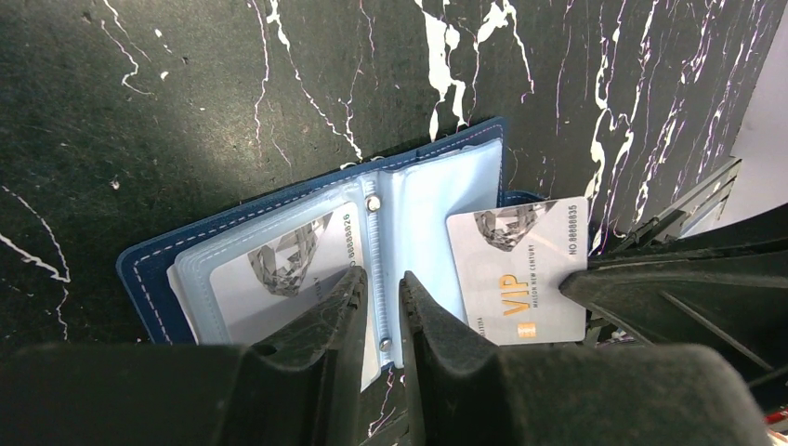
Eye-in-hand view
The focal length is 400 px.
**Question:** If you covered the half of the photo that does show the wallet, which half would stay visible, right or left?
**Answer:** Right.

**Question:** Suppose the wallet got nudged directly toward the pale credit card at pixel (518, 243). Would it move to the left or right in the image?
**Answer:** Right.

**Question:** Which would a lidar pulse from the camera bounce back from later: the wallet or the pale credit card at pixel (518, 243)?
**Answer:** The pale credit card.

